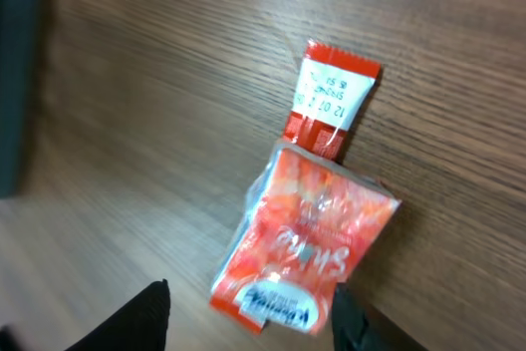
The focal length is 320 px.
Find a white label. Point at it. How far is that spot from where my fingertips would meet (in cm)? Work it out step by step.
Where the fingertips would meet: at (249, 297), depth ≈ 9.5 cm
White label: at (331, 91), depth ≈ 14.5 cm
Ahead = object depth − fingertip depth = 14.5 − 9.5 = 5.0 cm
Right of the fingertips ≈ 3.7 cm
Down from the fingertips ≈ -7.4 cm
Total distance = √(ahead² + right² + down²) = √(5.0² + 3.7² + (-7.4)²) = 9.7 cm
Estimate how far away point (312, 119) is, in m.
0.15
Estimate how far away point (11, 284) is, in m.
0.34
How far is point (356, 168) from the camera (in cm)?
15.1
